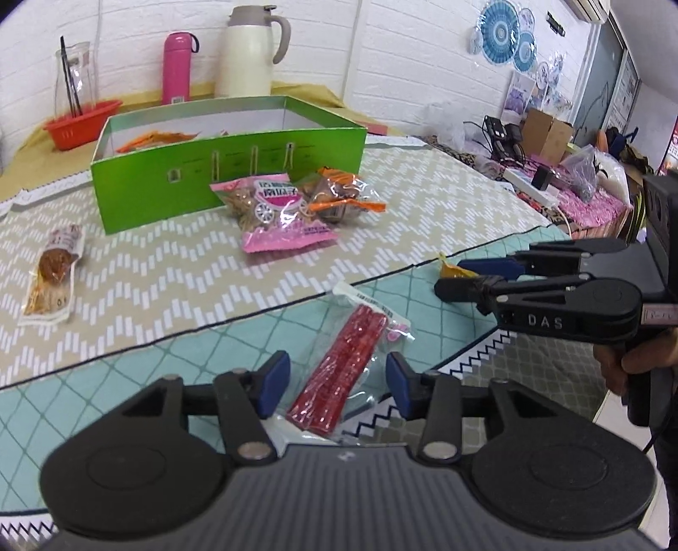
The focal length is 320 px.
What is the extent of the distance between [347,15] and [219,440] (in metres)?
0.944

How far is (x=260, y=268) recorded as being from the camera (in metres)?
0.220

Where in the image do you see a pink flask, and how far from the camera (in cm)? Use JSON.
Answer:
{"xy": [178, 67], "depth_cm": 47.0}

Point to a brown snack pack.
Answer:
(53, 267)

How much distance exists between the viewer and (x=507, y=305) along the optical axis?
6.24 inches

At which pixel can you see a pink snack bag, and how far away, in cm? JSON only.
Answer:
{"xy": [275, 212], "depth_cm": 22.9}

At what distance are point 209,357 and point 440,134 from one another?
40.11 inches

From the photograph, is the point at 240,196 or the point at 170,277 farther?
the point at 240,196

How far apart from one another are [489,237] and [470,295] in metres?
0.151

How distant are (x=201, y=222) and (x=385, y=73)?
84.9 cm

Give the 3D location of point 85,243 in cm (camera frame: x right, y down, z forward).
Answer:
(-22.9, -3.3, 20.2)

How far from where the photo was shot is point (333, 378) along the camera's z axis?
140mm

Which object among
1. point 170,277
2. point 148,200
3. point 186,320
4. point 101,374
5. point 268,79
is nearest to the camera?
point 101,374

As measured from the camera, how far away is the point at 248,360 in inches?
6.40

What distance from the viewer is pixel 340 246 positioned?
25.7 cm

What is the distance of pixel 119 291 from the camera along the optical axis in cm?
17.5

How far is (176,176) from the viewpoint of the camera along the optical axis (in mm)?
227

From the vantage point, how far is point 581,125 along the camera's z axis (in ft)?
5.438

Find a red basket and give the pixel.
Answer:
(80, 127)

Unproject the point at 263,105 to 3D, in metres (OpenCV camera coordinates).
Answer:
(-0.131, -0.269, 0.415)

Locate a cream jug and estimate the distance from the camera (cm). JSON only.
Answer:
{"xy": [249, 51], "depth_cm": 50.2}

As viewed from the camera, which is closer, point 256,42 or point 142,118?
point 142,118

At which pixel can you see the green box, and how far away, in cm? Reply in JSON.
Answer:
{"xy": [229, 169], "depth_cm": 25.4}
